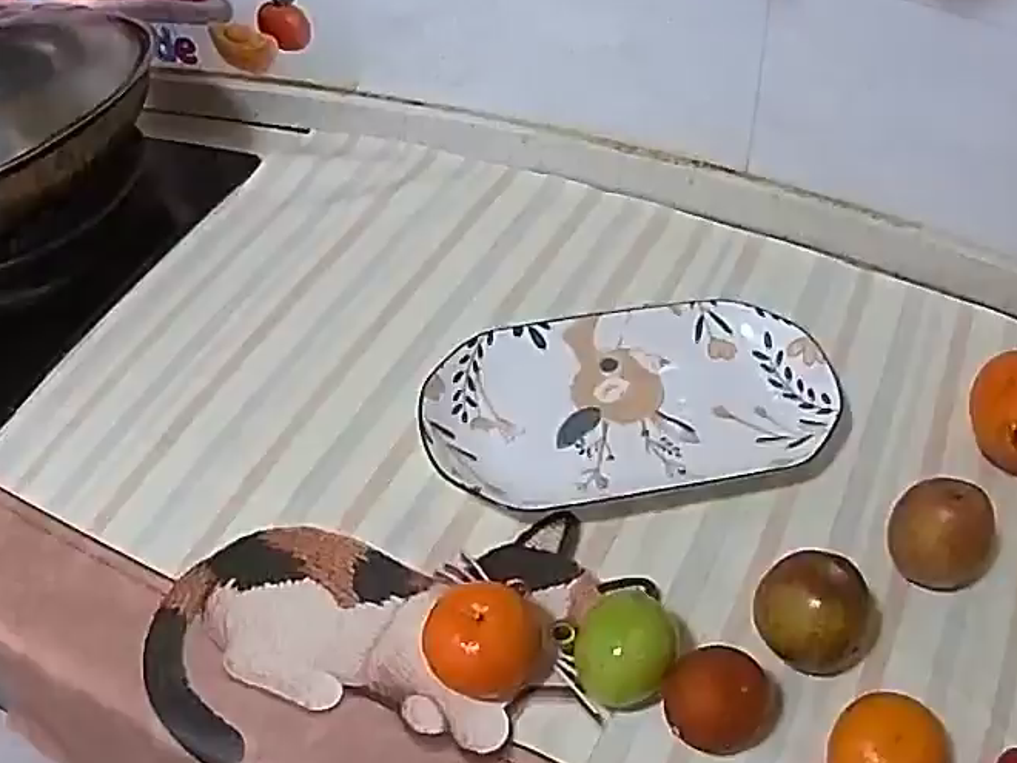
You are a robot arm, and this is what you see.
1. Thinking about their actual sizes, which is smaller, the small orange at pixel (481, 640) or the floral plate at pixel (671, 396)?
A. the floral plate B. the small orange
B. the small orange
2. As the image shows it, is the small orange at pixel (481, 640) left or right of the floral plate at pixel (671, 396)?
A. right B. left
B. left
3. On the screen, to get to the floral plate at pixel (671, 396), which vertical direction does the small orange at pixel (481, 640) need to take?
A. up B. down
A. up
